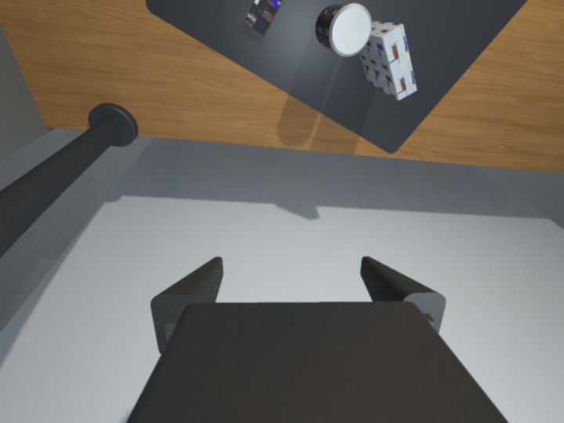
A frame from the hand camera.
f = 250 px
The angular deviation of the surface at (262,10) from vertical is 90°.
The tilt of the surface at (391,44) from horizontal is 0°.
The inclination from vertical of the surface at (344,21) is 90°.
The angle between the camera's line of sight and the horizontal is 51°.
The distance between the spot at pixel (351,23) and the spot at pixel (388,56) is 3in.
